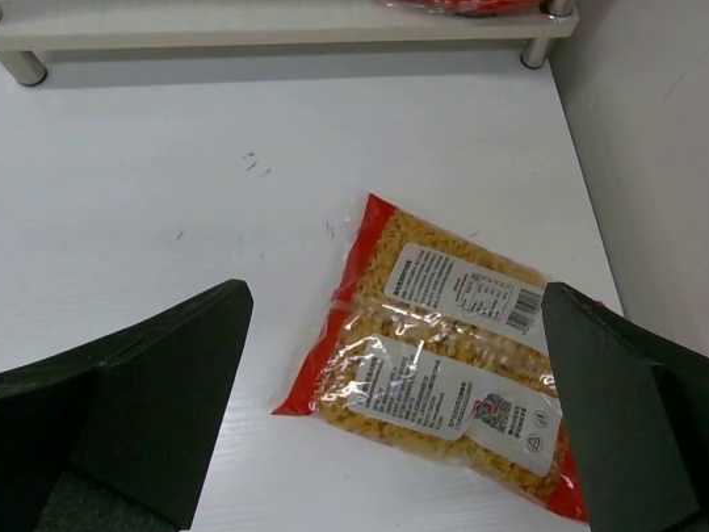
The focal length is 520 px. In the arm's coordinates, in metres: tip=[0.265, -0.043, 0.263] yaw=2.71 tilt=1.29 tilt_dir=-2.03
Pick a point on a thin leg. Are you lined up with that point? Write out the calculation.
Thin leg: at (28, 71)
Where the gripper would land if lowered vertically: (378, 382)
Gap right in the picture ≈ -0.301 m
Gap up in the picture ≈ 0.248 m
Picture right, in the arm's axes = (cos(yaw), sin(yaw)) = (cos(2.71), sin(2.71)) = (-0.908, 0.418)
Picture up, in the arm's axes = (-sin(yaw), cos(yaw)) = (-0.418, -0.908)
Move = gap right × picture right + gap up × picture up = -0.301 × (-0.908, 0.418) + 0.248 × (-0.418, -0.908) = (0.170, -0.351) m
Target = tip + move = (0.265, -0.043) + (0.170, -0.351) = (0.435, -0.394) m
Distance to move = √(0.170² + (-0.351)²) = 0.390 m
Lined up (within 0.02 m)? 0.390 ≥ 0.02, so no
